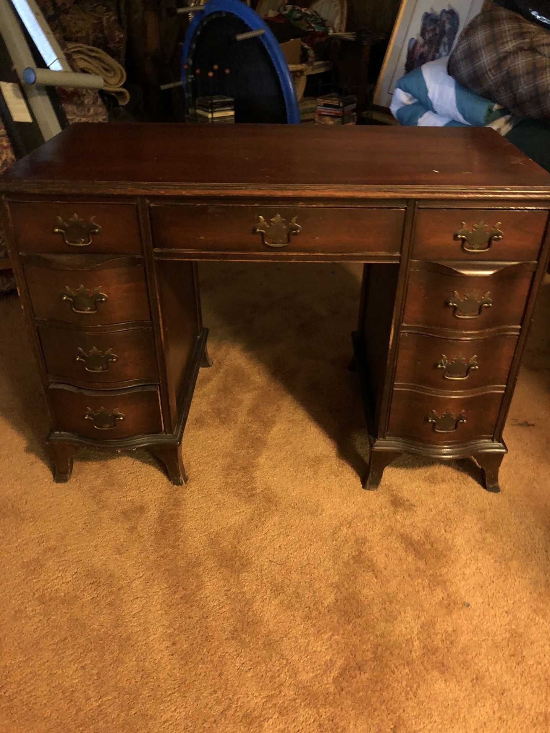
Estimate the distance between the camera and the brass drawer pull at x=478, y=237. Answer in meters. No need to be exact. Number only. 1.6
Please report the distance between the lens and pixel x=190, y=612. Answer in meters. No need to be exact. Number only. 1.7
Along the viewing direction, how far away is the desk leg at x=171, y=462 in meters? No need to be exact. Number only. 2.0
From where this photo was taken, how far away is the desk drawer at x=275, y=229 in meters? No need to be exact. Number only. 1.6
How far does the camera sit from pixel x=349, y=449 in meters? No need to be exact. Number only. 2.1
5.6m: is pixel x=15, y=325 farther than that from the camera? Answer yes or no. No.
Less than 0.9m between the lens and pixel x=159, y=247? Answer yes or no. No.
If you stretched a string from the brass drawer pull at x=478, y=237 straight to the desk leg at x=171, y=462, how long would it be in meters? No need to be exact. Number only. 0.9
